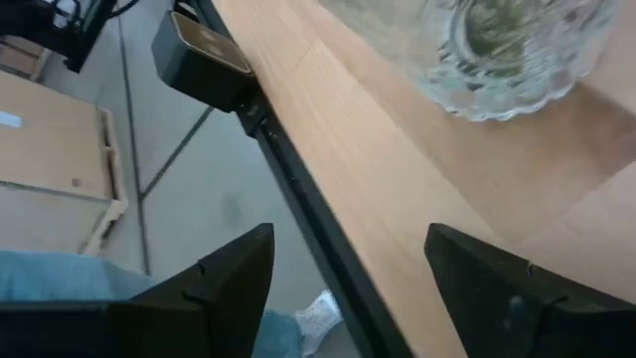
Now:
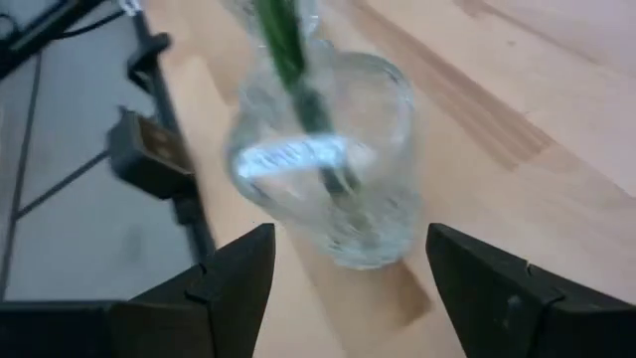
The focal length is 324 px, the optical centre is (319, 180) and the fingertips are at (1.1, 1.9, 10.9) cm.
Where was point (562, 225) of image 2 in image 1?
out of view
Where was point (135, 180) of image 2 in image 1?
[187, 90]
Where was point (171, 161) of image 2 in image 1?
[224, 59]
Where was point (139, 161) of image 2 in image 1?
[184, 57]
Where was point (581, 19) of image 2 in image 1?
out of view
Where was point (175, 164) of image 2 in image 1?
[228, 62]
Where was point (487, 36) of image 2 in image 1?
out of view
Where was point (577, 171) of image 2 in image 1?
out of view
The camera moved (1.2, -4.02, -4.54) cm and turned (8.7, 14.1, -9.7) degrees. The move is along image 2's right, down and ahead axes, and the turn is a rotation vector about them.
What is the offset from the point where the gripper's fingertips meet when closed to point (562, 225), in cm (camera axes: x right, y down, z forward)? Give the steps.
In image 1: out of view, so can't triangulate
Depth by eye ~ 14.0 cm
Right of the camera = (x - centre x) * depth / focal length = (562 - 319) * 14.0 / 324 = 10.5 cm
Down from the camera = (y - centre y) * depth / focal length = (225 - 180) * 14.0 / 324 = 1.9 cm
Offset = (right, down, depth) - fingertips = (10.5, 1.9, 14.0) - (1.1, 1.9, 10.9) = (9.4, 0.0, 3.1) cm
Between the fingers? no
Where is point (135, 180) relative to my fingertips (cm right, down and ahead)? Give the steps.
In image 1: (187, 90)
Lens distortion: small
Corrected for the turn = (187, 90) rotated by (-8.7, -14.1, 9.7) degrees = (105, 103)
Disparity in y = 103 - 180 = -77 px
Pixels from centre = 103 - 180 = -77 px
Depth = (focal length * move down - pixels from centre * move ahead) / disparity = (324 * (-4.02) - (-77) * (-4.54)) / (-77) = (-1302.48 - 349.58) / (-77) = -1652.06 / (-77) = 21.5 cm
Right of the camera = (x - centre x) * depth / focal length = (135 - 319) * 21.5 / 324 = -12.2 cm
Down from the camera = (y - centre y) * depth / focal length = (180 - 180) * 21.5 / 324 = 0.0 cm
Offset = (right, down, depth) - fingertips = (-12.2, 0.0, 21.5) - (1.1, 1.9, 10.9) = (-13.3, -1.9, 10.6) cm
Between the fingers? no
